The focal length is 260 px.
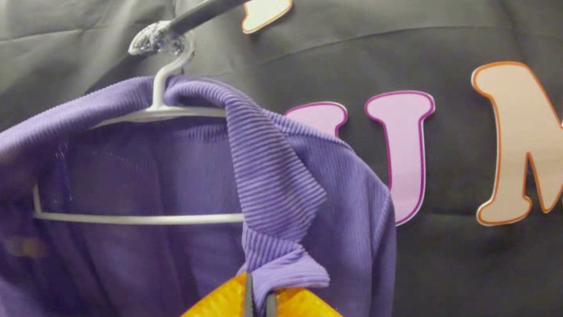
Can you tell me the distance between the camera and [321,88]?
0.493 metres

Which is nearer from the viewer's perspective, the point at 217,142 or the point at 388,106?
the point at 217,142

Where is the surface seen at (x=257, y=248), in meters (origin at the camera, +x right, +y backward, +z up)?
(-0.012, -0.128, -0.054)

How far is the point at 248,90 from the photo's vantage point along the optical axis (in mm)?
598

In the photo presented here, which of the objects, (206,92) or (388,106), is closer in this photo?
(206,92)

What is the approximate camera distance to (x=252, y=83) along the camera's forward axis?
590 mm

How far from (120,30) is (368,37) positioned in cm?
67.6

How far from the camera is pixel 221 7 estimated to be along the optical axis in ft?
0.489

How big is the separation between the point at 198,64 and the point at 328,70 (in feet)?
1.357

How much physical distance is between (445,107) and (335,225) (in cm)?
35.1

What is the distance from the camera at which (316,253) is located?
16.6 centimetres

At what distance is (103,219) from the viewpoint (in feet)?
0.463

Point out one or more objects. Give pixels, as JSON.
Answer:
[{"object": "garment", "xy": [128, 258]}, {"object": "hanger", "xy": [160, 107]}]

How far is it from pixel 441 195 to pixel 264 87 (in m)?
0.452

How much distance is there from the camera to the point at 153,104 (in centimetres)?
16.0

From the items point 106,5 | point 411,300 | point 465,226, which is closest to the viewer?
point 465,226

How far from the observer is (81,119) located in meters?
0.128

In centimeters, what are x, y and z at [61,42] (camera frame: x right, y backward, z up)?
(-64.4, -46.9, 41.5)
